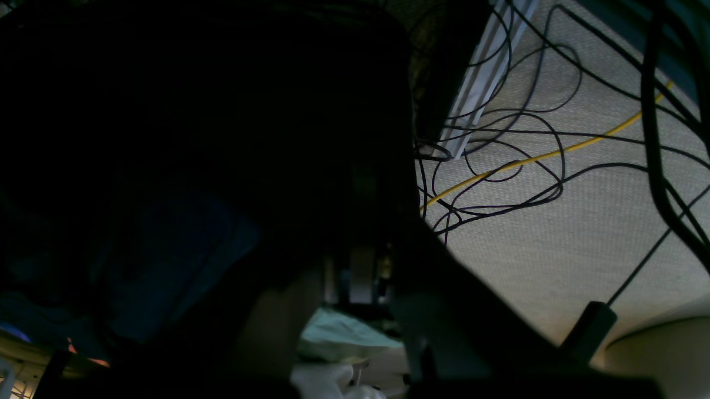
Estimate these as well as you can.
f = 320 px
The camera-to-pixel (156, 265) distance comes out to 7.9 in.
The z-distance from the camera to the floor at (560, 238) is 36.4 in.
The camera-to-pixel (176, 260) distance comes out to 8.0 in.
